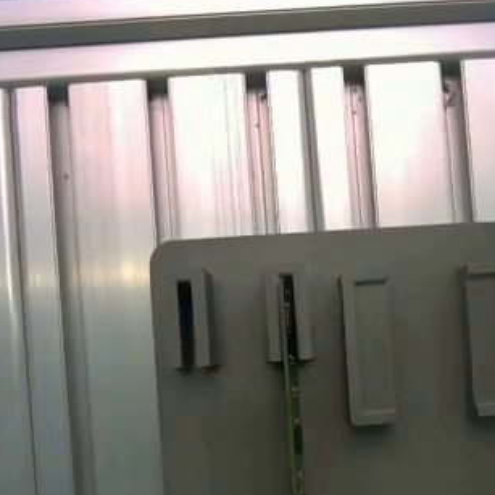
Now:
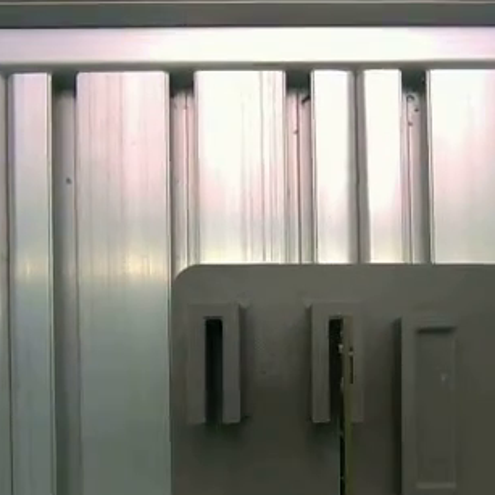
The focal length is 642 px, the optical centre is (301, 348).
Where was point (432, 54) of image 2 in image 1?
[368, 52]
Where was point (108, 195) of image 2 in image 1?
[100, 188]
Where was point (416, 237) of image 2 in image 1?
[362, 209]
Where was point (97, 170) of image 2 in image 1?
[89, 166]
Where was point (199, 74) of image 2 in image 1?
[171, 81]
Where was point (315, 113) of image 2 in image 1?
[271, 108]
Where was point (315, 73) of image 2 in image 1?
[269, 74]
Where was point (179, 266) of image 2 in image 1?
[159, 244]
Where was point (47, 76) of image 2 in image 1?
[43, 89]
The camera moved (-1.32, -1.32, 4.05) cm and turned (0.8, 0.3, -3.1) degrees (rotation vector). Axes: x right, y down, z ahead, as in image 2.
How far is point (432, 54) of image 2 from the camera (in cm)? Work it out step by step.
Same point in image 1: (368, 52)
Lens distortion: small
Without the rotation = (368, 52) rotated by (-0.8, -0.3, 3.1) degrees = (380, 67)
Shift in x = 380 - 432 = -52 px
Pixels from centre = 380 - 301 = 79 px
Depth = (focal length * move right - pixels from centre * move ahead) / shift = (642 * (-1.32) - 79 * 4.05) / (-52) = (-847.44 - 319.95) / (-52) = -1167.39 / (-52) = 22.4 cm
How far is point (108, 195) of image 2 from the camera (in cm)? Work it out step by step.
Same point in image 1: (100, 188)
Lens distortion: small
Without the rotation = (100, 188) rotated by (-0.8, -0.3, 3.1) degrees = (106, 187)
Shift in y = 187 - 195 = -8 px, too small to triangulate
Depth ~ 21.5 cm
